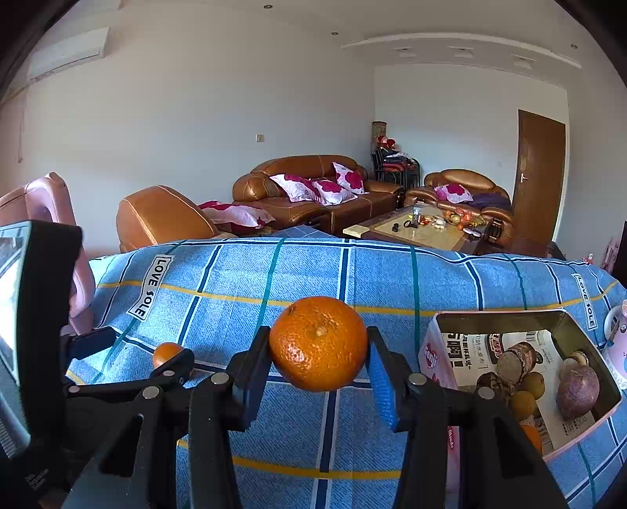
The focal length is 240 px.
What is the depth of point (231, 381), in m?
0.071
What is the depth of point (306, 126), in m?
2.698
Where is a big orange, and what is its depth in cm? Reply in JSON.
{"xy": [318, 342], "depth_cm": 9.3}
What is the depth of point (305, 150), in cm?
282.8
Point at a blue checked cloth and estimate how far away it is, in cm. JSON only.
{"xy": [321, 449], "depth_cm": 12.9}
